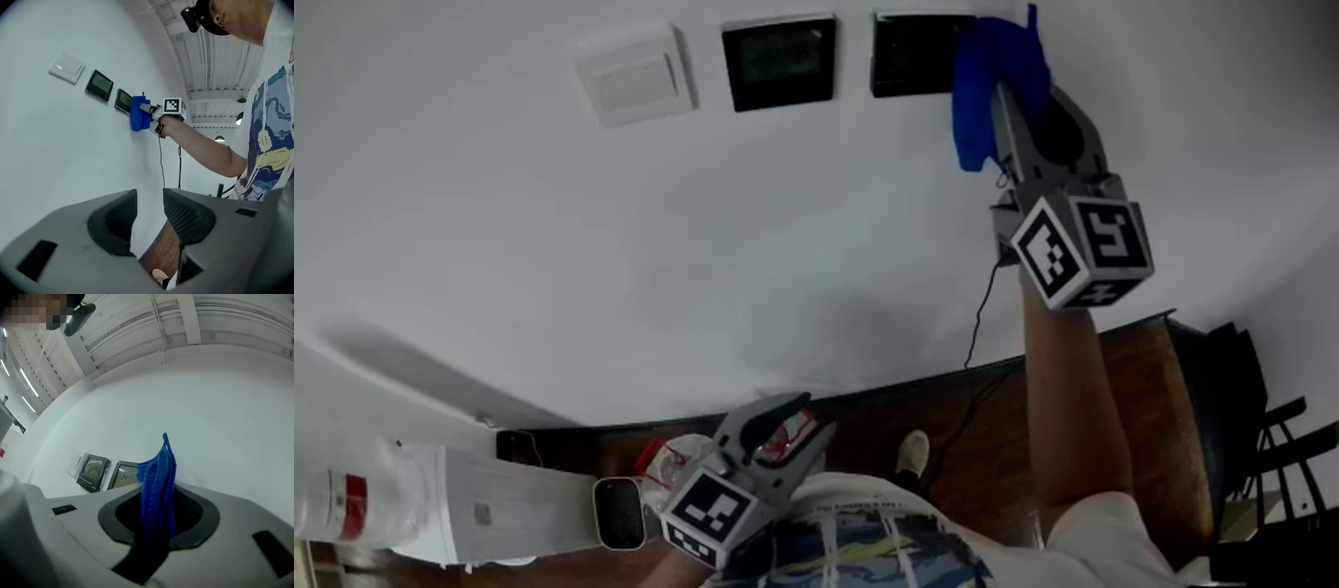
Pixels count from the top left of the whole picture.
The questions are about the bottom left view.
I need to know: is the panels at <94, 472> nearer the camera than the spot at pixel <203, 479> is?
No.
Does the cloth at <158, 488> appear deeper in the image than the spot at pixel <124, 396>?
No.
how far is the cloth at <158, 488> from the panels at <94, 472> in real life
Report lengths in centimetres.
Approximately 19.4 centimetres.
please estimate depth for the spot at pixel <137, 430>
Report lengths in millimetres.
Approximately 241 millimetres.
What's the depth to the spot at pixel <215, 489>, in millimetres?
Approximately 95 millimetres.
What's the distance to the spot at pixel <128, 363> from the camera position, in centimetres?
Approximately 94.9 centimetres.
